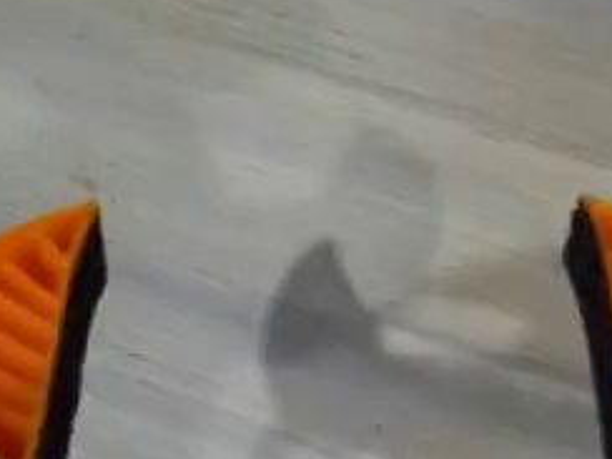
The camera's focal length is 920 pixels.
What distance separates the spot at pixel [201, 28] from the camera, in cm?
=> Roughly 40.0cm.
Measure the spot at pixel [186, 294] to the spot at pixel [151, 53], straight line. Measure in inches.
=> The distance is about 4.2in.
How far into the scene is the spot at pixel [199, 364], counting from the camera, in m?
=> Estimated at 0.396m.
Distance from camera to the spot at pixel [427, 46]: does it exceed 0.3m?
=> yes
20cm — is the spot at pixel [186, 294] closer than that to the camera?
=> no
